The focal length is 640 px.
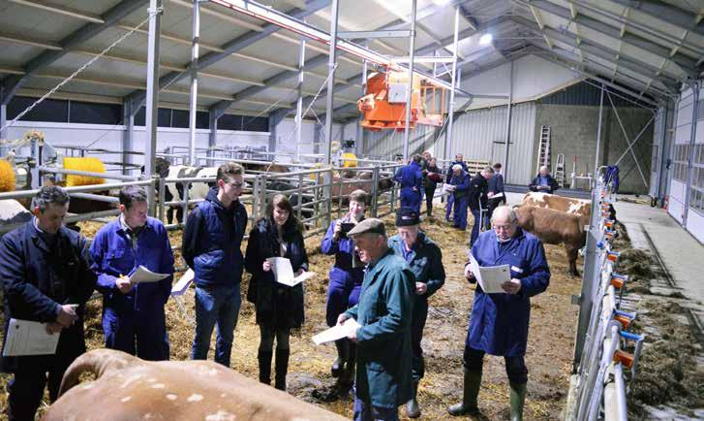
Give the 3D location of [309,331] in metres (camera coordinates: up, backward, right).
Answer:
(-1.20, -6.36, -0.43)

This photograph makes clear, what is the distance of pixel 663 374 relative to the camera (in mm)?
5316

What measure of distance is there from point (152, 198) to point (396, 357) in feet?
13.5

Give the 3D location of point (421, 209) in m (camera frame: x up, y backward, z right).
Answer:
(0.04, -16.70, 1.83)

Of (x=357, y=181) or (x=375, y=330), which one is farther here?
(x=357, y=181)

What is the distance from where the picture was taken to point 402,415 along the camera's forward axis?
15.0 ft

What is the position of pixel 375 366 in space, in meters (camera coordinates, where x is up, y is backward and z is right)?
(-0.81, -3.32, 0.12)

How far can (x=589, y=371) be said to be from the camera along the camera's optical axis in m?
3.68

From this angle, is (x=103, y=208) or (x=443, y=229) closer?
(x=103, y=208)

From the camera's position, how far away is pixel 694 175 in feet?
48.0

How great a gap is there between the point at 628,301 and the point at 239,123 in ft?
68.9

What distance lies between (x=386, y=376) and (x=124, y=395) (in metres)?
1.47

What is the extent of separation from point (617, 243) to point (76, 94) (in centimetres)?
1462

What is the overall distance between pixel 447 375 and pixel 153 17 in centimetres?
453

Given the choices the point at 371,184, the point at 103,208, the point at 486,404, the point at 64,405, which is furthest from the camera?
the point at 371,184

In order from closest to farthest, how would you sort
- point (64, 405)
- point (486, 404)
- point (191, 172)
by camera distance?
point (64, 405)
point (486, 404)
point (191, 172)

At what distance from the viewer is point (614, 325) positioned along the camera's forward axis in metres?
2.95

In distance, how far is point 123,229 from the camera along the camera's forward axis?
3834 mm

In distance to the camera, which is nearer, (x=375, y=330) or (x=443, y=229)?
(x=375, y=330)

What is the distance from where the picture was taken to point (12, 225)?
16.9 ft

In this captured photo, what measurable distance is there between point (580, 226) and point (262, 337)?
7.21m

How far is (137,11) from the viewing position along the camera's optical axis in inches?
586

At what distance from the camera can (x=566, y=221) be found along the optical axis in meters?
10.3
